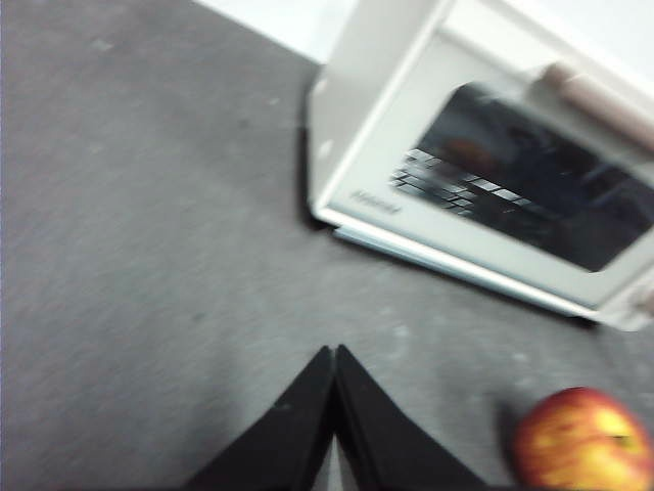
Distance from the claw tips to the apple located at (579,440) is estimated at 8.7in.
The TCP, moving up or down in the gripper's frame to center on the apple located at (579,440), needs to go 5.1in down.
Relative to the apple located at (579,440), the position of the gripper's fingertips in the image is higher.
